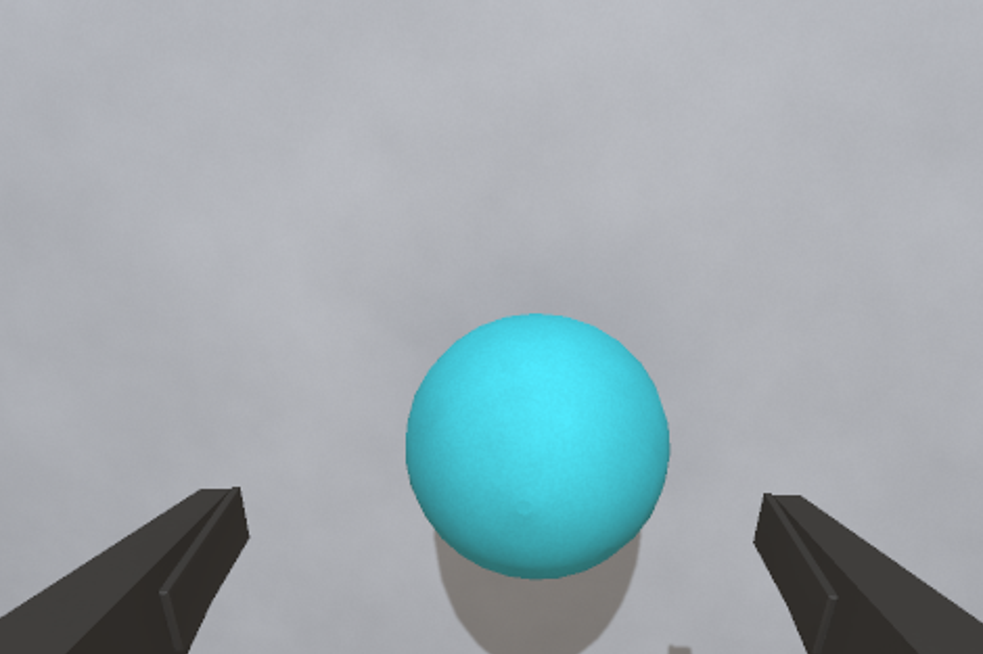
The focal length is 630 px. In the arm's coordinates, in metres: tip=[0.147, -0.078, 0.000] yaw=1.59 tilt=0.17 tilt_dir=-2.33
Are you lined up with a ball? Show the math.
Ball: at (536, 446)
Spot straight below the gripper: (510, 492)
Error right in the picture ≈ 0.005 m
Error up in the picture ≈ 0.010 m
Picture right, in the arm's axes = (cos(yaw), sin(yaw)) = (cos(1.59), sin(1.59)) = (-0.019, 1.000)
Picture up, in the arm's axes = (-sin(yaw), cos(yaw)) = (-1.000, -0.019)
Move = error right · picture right + error up · picture up = 0.005 · (-0.019, 1.000) + 0.010 · (-1.000, -0.019) = (-0.010, 0.005) m
New position = tip + move = (0.147, -0.078) + (-0.010, 0.005) = (0.137, -0.073) m
Length of the move = √((-0.010)² + 0.005²) = 0.011 m
Lined up (within 0.02 m)? 0.011 < 0.02, so yes
